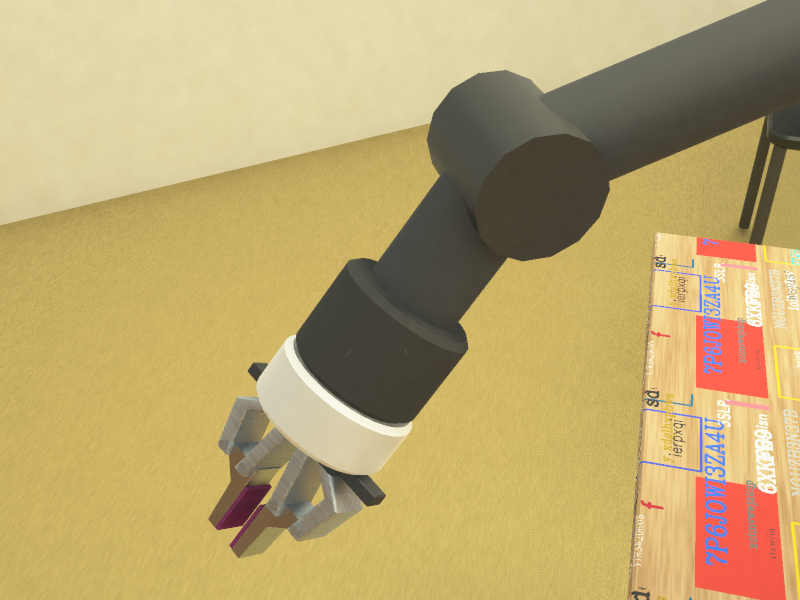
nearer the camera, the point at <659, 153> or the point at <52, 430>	the point at <659, 153>
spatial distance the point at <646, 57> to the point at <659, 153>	4 centimetres
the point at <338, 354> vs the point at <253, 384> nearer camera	the point at <338, 354>
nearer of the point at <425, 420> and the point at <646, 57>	the point at <646, 57>
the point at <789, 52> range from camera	36 centimetres
